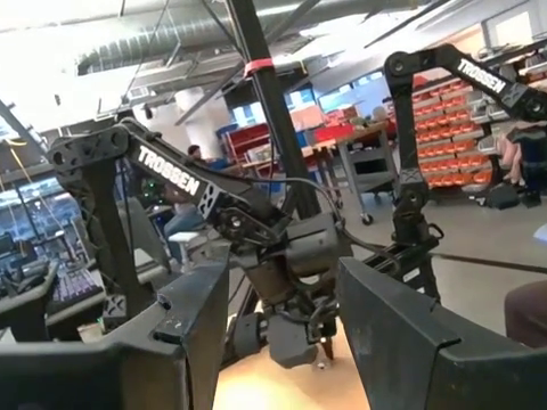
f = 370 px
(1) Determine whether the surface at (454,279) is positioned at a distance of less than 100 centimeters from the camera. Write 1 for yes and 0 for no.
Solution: 0
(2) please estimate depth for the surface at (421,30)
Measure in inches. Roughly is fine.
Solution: About 212 inches
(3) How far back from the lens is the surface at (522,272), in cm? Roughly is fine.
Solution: About 222 centimeters
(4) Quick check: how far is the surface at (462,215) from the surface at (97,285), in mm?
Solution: About 3293 millimeters
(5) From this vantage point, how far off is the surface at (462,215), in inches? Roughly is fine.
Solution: About 136 inches
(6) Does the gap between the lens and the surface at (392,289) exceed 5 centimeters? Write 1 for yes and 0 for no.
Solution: 1
